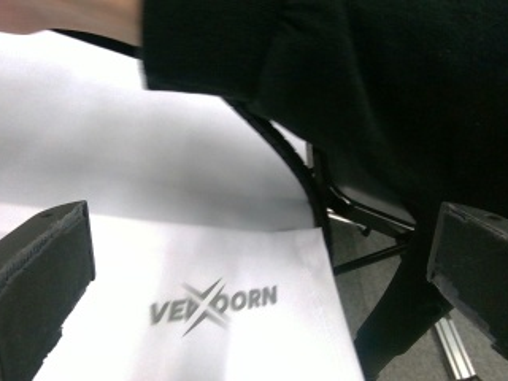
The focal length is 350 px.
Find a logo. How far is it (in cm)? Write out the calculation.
Location: (205, 305)
Opposite edges: (210, 285), (218, 324)
Apparent size = sqrt((218 - 210)**2 + (324 - 285)**2) = 40 px
Physical size ~ 1.9 cm
Depth = focal length * physical size / apparent size = 350 * 1.9 / 40 = 16.6 cm
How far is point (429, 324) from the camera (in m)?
0.342
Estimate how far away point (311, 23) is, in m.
0.148
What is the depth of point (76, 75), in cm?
26.6
